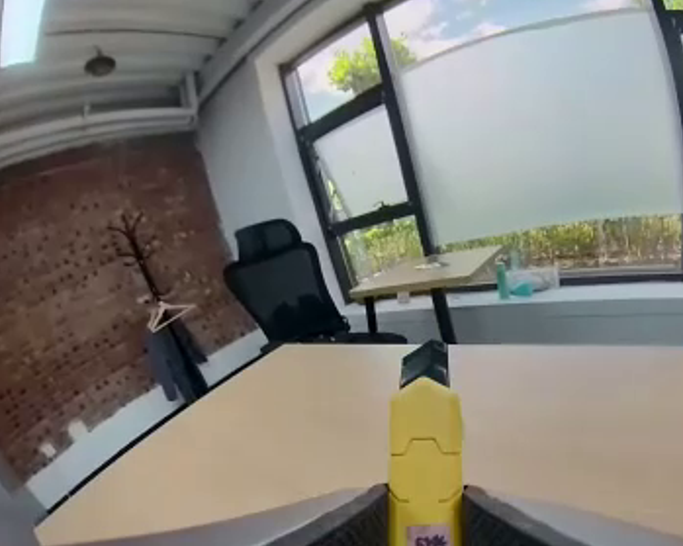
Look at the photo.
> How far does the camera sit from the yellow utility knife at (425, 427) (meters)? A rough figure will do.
It's about 0.10 m away.
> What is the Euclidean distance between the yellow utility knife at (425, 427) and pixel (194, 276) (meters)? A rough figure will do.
About 3.33 m apart.
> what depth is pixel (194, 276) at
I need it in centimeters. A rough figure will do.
About 307 cm from the camera.
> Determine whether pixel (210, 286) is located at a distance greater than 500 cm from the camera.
no
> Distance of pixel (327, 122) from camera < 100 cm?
no
